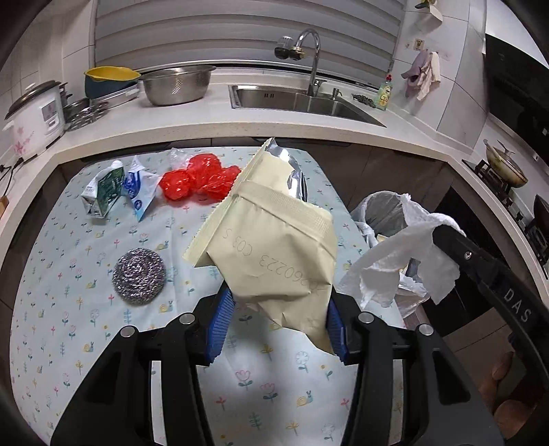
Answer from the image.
Operator: how far away is point <427, 116> from the camera in this shot
Robot: 30.7 in or so.
Operator: how far away is the crushed carton at pixel <103, 192> from the camera in this shot
Robot: 11.3 in or so.
Operator: how far away is the cream foil-lined pouch at pixel <271, 240> from the camera in this shot
Robot: 3.8 in or so.
Operator: how far away is the blue-and-white wrapper at pixel <139, 189> from the camera in this shot
Robot: 11.9 in or so.
